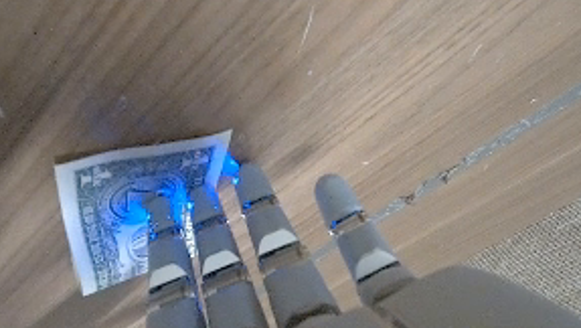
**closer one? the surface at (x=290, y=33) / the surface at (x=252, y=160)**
surface at (x=290, y=33)

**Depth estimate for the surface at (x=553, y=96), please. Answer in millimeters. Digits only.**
208

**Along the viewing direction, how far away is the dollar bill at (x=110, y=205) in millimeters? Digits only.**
137

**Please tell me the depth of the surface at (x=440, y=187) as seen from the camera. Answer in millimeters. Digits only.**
234

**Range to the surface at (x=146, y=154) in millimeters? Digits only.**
129

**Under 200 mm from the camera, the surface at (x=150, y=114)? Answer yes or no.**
yes

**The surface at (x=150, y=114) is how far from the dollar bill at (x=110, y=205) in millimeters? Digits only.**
34

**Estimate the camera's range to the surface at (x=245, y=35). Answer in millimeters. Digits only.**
117

